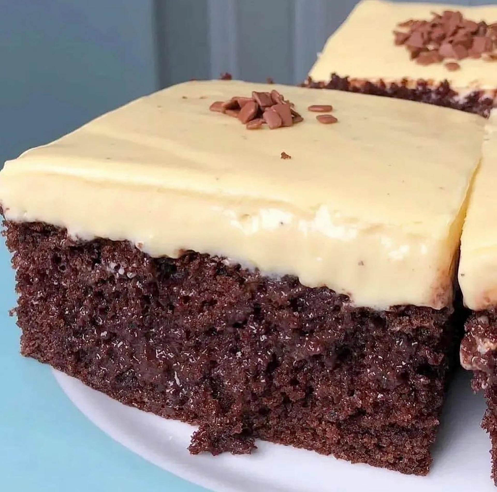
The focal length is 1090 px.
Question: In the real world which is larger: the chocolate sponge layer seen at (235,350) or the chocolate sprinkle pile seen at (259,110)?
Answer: The chocolate sponge layer.

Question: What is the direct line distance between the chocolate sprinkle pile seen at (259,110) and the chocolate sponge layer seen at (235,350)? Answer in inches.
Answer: 1.7 inches.

